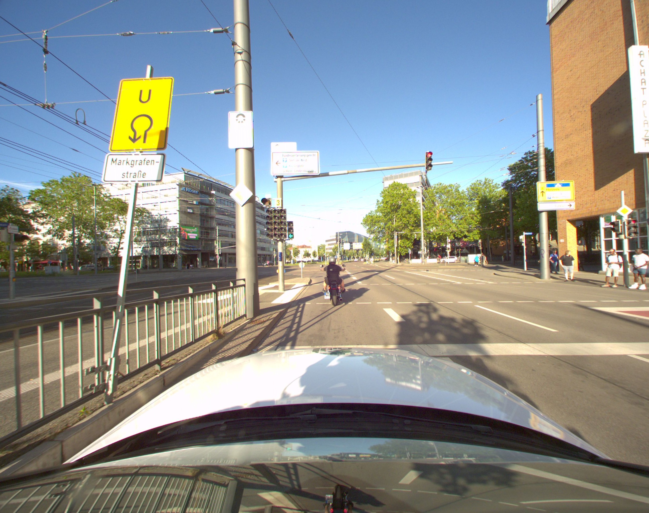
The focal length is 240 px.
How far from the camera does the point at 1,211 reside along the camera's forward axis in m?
35.7

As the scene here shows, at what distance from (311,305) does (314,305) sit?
11 centimetres

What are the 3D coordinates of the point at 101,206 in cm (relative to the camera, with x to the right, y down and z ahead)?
(-4492, -957, 4799)

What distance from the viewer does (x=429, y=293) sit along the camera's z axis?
407 inches

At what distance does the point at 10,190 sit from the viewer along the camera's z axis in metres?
36.7

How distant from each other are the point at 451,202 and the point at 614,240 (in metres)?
45.0

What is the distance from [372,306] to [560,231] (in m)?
19.9

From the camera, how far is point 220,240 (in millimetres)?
66411

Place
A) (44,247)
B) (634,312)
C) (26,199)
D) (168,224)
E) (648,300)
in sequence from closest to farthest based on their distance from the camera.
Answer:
(634,312) → (648,300) → (26,199) → (168,224) → (44,247)

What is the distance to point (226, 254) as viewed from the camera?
7514 cm

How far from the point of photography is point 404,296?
30.7 ft

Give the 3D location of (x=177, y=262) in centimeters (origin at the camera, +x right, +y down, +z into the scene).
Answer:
(-3862, 194, 6169)

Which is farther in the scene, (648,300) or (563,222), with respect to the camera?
(563,222)

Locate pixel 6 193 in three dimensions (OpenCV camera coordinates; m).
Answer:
(-48.82, -9.15, 36.80)

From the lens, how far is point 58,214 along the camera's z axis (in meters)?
44.7

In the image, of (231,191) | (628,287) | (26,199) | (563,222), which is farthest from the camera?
(26,199)

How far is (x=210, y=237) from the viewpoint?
70385 mm

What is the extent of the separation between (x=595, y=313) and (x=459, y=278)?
1093 centimetres

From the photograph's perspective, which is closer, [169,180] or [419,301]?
[169,180]

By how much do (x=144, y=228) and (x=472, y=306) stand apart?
258 ft

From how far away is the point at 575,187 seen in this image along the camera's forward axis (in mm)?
17365

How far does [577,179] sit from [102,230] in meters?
74.1
